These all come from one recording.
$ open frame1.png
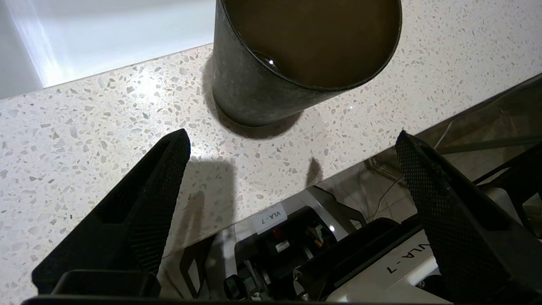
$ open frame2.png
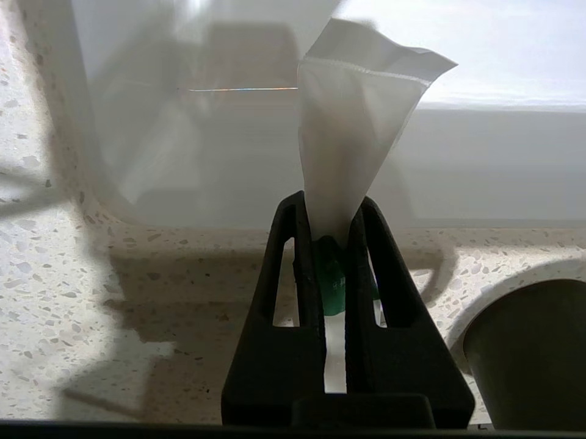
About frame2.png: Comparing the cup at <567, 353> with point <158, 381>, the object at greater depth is point <158, 381>.
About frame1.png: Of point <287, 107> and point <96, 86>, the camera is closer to point <287, 107>.
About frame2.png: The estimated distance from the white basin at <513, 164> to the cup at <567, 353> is 100 mm.
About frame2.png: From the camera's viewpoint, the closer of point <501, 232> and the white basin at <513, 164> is point <501, 232>.
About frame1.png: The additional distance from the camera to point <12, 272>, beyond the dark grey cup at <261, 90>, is 40 mm.
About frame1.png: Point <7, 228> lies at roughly 162 mm from the camera.
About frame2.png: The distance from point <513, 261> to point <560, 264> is 20 mm.
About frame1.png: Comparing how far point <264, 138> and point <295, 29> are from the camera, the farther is point <264, 138>.
